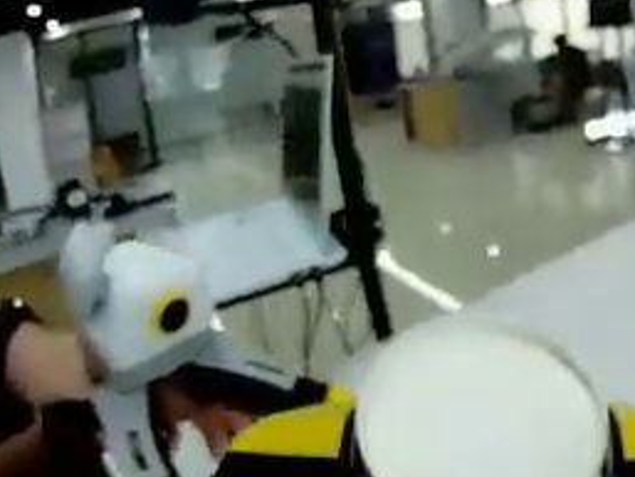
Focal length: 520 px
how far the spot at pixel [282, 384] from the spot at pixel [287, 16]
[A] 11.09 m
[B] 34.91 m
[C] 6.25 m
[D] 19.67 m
[C]
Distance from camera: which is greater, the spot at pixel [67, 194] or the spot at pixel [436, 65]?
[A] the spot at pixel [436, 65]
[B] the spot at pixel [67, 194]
[A]
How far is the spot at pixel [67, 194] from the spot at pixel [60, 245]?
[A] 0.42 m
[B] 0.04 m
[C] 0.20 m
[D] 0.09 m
[A]
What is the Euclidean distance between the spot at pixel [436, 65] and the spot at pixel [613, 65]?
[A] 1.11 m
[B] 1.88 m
[B]
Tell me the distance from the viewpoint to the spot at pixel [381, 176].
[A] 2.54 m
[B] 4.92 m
[B]
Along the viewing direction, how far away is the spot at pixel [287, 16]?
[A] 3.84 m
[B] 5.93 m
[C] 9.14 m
[B]
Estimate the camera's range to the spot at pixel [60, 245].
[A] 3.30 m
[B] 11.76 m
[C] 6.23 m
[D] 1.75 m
[D]
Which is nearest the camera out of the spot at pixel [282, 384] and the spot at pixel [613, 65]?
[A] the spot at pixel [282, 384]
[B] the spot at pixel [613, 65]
[A]
